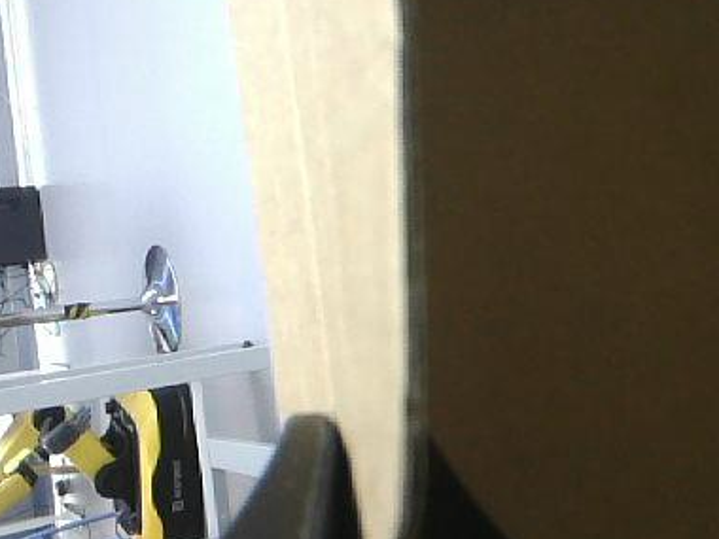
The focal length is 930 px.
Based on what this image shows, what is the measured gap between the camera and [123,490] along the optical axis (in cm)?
286.7

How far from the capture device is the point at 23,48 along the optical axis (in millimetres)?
3855

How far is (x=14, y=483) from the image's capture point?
2988 mm

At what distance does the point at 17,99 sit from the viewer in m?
3.837

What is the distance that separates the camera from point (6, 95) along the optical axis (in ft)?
12.595

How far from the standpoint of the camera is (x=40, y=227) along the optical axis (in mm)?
3835

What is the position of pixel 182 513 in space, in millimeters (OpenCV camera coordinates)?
(-518, 714, 2778)

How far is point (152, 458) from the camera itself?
2.733 m

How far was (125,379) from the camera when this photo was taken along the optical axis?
1559mm

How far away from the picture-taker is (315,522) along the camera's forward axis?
3.47 inches
